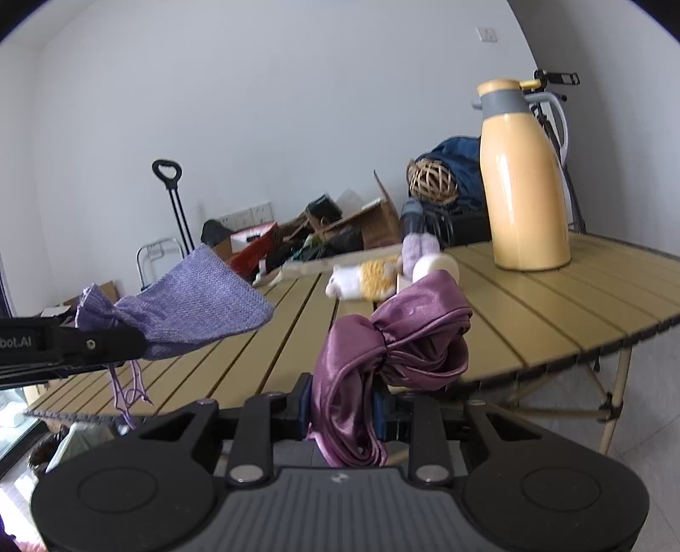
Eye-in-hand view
> What is the depth value of the purple satin pouch at column 400, row 344? Round it.
0.12 m
> how far apart pixel column 158, row 215 and the purple satin pouch at column 400, row 344
Round it.
1.57 m
> Pixel column 270, row 540 — depth? Round it.
0.04 m
> is the camera less than 0.07 m away from pixel column 414, row 359
Write 1 for yes and 0 for no.
0
> Which one is deeper in the image, pixel column 158, row 215 or pixel column 312, row 83?
pixel column 158, row 215
> Tell me how far into the scene pixel column 244, row 353 sits, measured from the camera. Round it.
0.40 m
